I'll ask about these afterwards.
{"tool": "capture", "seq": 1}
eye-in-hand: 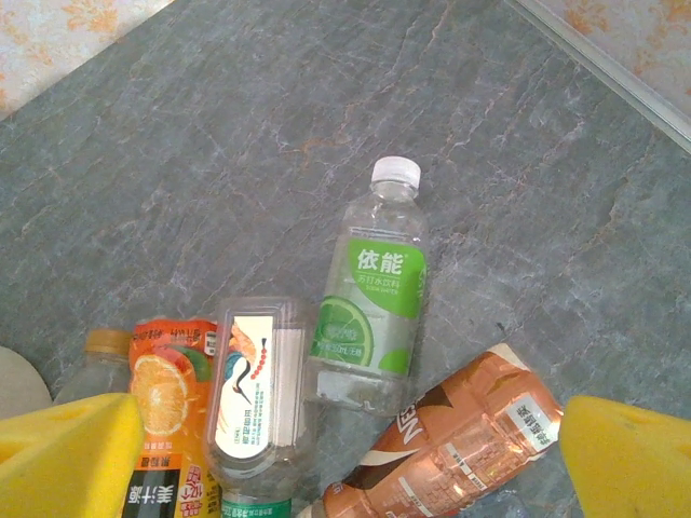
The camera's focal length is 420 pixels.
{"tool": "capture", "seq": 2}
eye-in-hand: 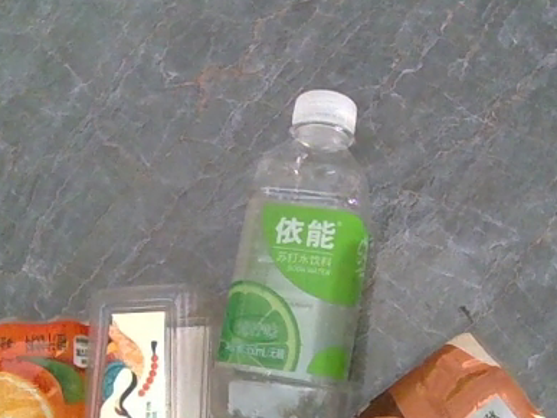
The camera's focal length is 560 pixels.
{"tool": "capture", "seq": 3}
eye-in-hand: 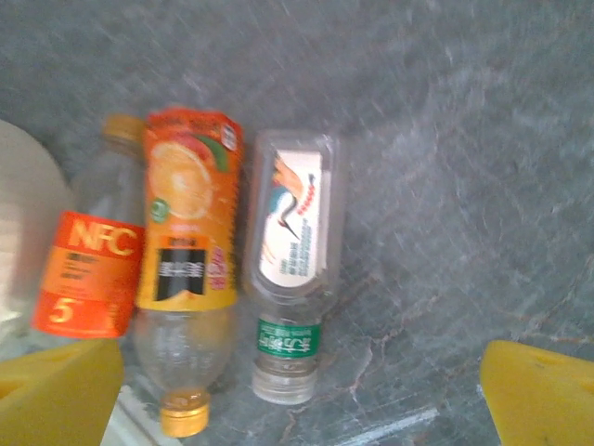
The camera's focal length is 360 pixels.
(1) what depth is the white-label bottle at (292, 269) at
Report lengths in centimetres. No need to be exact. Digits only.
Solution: 21
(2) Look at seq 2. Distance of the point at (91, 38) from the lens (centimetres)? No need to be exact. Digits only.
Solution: 38
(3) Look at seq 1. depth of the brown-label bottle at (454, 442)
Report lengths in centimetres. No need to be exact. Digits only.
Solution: 20
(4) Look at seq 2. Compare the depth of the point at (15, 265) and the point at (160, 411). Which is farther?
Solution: point at (15, 265)
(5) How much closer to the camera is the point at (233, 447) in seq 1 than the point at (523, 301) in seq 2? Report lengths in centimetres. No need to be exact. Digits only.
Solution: 4
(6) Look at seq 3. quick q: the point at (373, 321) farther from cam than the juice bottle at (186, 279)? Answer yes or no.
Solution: yes
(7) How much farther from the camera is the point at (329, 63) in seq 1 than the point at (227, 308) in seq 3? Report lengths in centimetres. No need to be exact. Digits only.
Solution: 14
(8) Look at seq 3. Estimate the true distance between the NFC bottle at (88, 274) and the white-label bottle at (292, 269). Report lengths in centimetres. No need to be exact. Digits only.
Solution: 13
